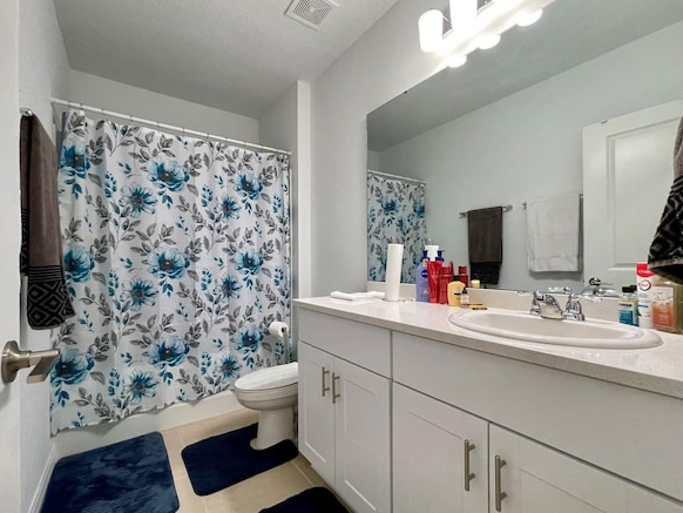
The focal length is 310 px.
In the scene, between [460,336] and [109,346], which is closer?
[460,336]

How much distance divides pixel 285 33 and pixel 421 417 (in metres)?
2.12

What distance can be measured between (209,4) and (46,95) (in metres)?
0.92

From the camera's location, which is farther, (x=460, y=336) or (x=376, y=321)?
(x=376, y=321)

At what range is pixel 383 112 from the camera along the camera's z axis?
1.72 m

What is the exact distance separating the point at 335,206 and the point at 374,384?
131cm

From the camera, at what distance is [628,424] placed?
54cm

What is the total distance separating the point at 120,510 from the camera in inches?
50.8

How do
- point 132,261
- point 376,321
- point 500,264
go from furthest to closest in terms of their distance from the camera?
point 132,261 > point 500,264 > point 376,321

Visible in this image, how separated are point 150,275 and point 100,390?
676 mm

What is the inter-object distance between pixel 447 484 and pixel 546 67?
4.56 feet

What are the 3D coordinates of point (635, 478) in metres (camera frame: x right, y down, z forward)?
(0.51, 0.39, 0.53)

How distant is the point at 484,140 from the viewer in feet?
4.25

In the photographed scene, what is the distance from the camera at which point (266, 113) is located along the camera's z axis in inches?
107

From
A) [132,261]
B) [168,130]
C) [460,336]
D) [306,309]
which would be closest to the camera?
[460,336]

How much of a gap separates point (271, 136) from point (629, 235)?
8.05 feet

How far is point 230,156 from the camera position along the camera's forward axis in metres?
2.10

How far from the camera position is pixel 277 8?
1.67 metres

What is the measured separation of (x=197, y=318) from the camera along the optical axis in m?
1.96

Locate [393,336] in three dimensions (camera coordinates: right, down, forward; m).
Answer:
(0.17, 0.26, 1.00)

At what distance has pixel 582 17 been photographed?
101 centimetres

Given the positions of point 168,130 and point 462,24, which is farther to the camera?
point 168,130

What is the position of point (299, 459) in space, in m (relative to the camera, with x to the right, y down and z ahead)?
(-0.22, 1.07, 1.61)
